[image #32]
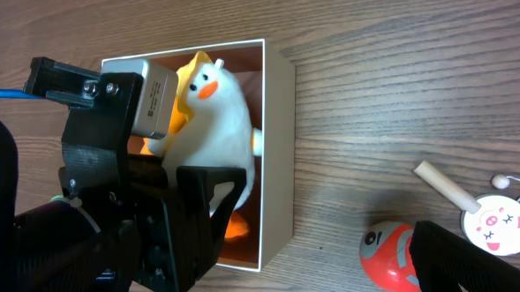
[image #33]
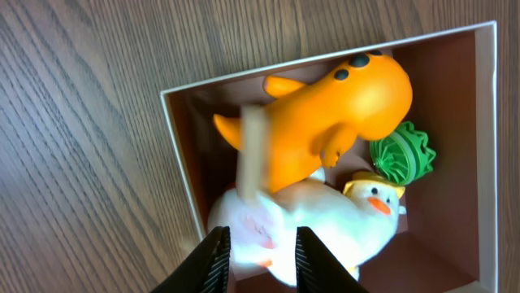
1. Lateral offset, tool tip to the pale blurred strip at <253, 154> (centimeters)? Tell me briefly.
That's 0.3 cm to the left.
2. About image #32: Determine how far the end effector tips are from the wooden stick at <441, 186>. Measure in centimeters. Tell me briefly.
I'd put it at 21.7 cm.
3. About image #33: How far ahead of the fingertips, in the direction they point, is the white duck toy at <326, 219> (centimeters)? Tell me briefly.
About 6.8 cm.
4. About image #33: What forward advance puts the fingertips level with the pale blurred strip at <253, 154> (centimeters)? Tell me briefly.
Around 8.0 cm to go.
